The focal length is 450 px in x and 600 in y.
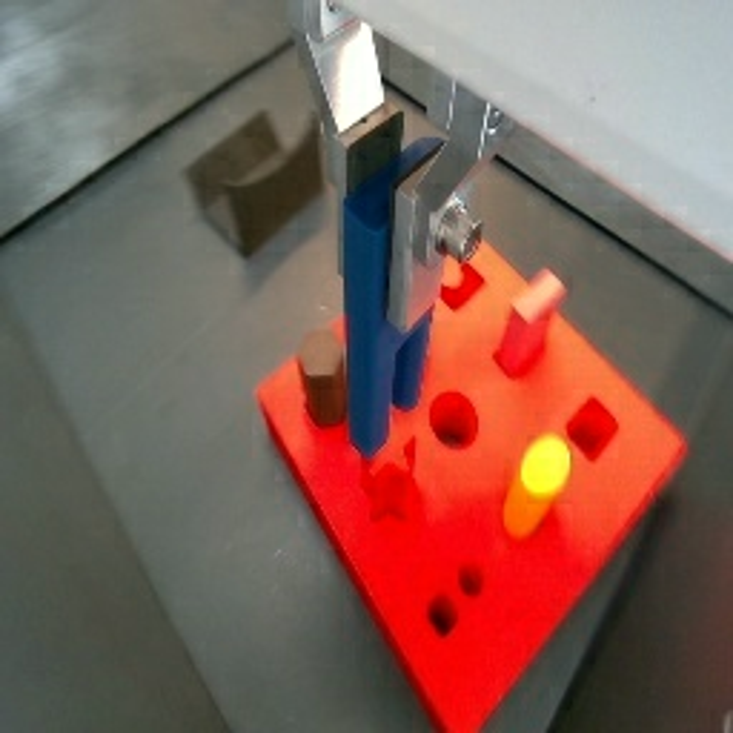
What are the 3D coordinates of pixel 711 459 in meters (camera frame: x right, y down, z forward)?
(0.262, 0.050, 0.329)

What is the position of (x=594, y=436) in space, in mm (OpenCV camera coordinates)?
(185, 39, 349)

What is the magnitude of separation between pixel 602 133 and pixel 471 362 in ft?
0.98

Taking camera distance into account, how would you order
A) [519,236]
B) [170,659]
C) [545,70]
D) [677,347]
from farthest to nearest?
[519,236] > [677,347] > [170,659] > [545,70]

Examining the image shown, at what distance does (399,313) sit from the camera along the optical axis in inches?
5.26

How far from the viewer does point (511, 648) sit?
0.27 m

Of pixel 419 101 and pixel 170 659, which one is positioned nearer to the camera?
pixel 170 659

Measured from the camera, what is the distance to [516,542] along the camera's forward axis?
0.29m

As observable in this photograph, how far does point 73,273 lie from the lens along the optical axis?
0.49 meters

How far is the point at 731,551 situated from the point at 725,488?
1.99 inches

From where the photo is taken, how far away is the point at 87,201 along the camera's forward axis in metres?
0.54

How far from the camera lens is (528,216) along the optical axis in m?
0.50

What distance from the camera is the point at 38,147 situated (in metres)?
0.52

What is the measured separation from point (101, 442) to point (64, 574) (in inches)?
4.51

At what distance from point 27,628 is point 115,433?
0.15 m

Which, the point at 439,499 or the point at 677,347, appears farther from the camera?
the point at 677,347

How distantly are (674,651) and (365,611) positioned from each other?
19.0cm

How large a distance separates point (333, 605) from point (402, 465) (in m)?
0.12

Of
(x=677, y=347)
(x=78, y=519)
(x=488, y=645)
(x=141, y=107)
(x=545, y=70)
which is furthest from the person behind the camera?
(x=141, y=107)

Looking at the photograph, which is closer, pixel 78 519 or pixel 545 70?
pixel 545 70

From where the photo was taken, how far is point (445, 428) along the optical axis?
37.0cm

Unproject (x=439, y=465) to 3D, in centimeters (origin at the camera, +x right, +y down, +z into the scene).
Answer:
(5.8, 5.1, 32.1)

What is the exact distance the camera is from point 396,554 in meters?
0.30
